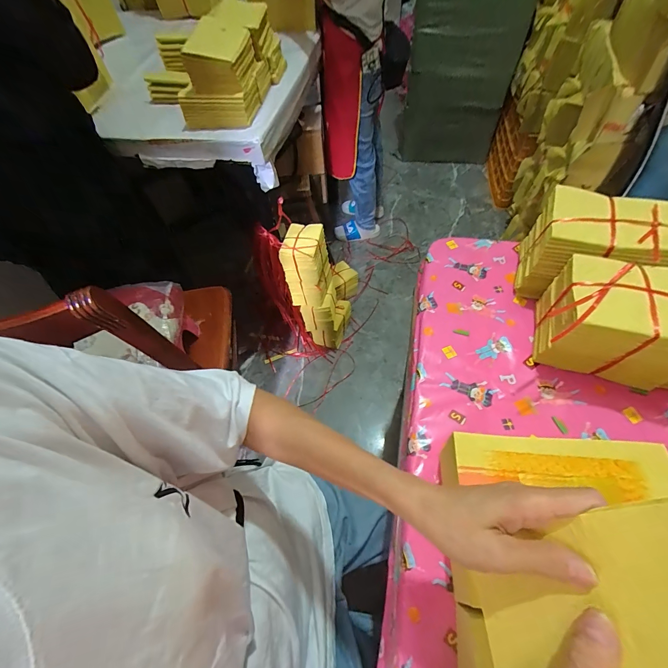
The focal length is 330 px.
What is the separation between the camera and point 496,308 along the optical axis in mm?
565

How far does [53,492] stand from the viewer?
0.182m

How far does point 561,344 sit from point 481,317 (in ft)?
0.428

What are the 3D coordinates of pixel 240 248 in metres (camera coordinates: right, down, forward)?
(-0.464, -0.422, 1.615)

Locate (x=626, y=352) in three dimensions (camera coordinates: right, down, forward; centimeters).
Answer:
(38.0, 2.4, 42.4)

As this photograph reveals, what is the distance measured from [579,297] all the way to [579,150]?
0.990 m

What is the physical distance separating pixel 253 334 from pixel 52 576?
1.327 meters

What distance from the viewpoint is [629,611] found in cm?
18.6

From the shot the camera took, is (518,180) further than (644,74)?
Yes

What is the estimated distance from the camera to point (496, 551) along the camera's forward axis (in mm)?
216

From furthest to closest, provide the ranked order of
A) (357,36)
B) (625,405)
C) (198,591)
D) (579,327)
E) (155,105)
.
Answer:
(357,36)
(155,105)
(625,405)
(579,327)
(198,591)

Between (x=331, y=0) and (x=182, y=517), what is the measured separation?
1272mm

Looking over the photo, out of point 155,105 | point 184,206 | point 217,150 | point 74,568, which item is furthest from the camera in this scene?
point 184,206

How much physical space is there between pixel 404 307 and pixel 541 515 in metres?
1.275

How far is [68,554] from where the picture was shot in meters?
0.170

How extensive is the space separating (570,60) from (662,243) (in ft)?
3.940

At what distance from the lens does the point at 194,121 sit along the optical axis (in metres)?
0.915

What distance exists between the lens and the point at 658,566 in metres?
0.180

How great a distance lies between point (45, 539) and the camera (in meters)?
0.165

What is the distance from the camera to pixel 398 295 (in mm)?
1492

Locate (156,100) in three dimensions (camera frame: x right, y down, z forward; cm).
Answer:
(-49.2, -64.8, 90.3)

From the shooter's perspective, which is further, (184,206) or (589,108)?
(184,206)

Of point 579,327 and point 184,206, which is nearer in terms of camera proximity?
point 579,327
